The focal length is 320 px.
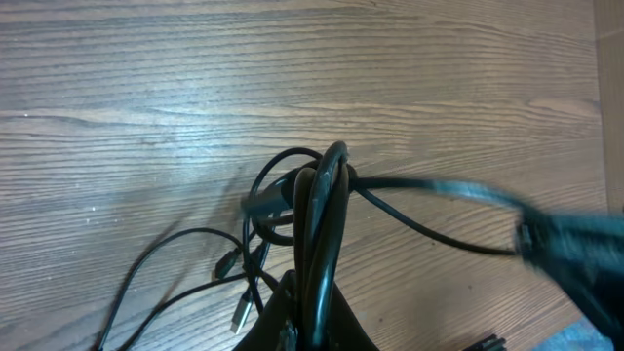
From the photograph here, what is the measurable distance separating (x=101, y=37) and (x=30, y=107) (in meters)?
0.080

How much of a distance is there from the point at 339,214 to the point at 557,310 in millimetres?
702

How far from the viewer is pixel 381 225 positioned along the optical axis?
0.398 meters

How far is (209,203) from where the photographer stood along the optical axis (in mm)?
307

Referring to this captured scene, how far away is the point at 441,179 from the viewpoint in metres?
0.446

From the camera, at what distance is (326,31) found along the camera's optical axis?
1.203 ft

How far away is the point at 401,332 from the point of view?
0.411m

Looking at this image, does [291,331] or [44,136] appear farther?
[44,136]

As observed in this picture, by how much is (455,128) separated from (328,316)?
0.455 meters

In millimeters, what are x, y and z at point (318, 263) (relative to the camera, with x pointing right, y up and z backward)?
(1, -20, -73)

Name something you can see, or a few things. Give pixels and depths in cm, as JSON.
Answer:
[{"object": "silver plug", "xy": [242, 312], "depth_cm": 31.3}]

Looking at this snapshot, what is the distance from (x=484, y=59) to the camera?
491 millimetres

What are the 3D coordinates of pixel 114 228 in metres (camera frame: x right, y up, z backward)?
(-0.172, -0.046, -0.272)

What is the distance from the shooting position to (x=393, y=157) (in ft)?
1.338

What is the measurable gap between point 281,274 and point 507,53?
1.646 ft

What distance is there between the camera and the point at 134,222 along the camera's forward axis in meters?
0.279

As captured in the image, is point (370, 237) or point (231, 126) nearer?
point (231, 126)

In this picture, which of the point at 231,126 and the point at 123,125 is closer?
the point at 123,125
